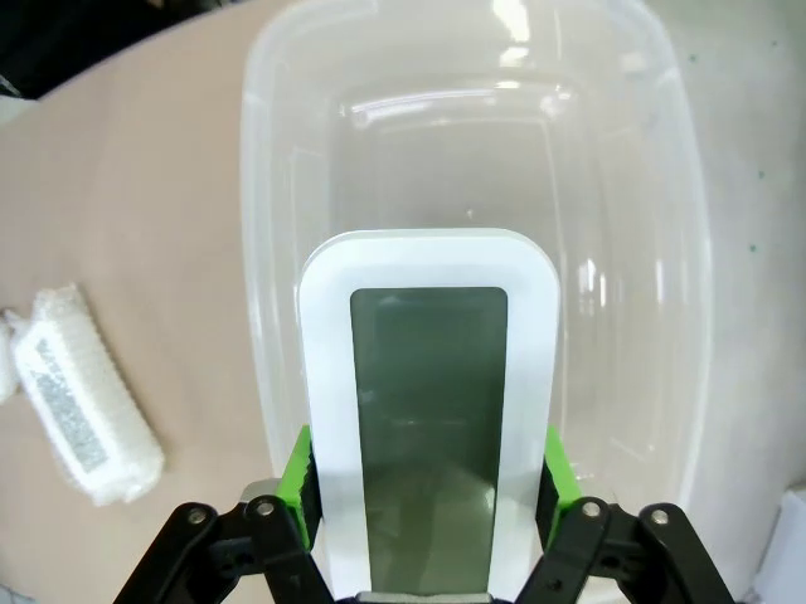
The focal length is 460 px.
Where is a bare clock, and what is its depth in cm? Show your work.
Location: (430, 376)
Endpoints: (311, 413), (547, 413)
Size in the image = 547 − 311 = 236 px
Physical size ≈ 6.0 cm
Distance from the camera = focal length × physical size / size in the image = 460 × 6.0 / 236 = 11.7 cm
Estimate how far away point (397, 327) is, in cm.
10.7
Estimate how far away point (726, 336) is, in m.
0.28
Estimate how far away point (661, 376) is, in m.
0.28
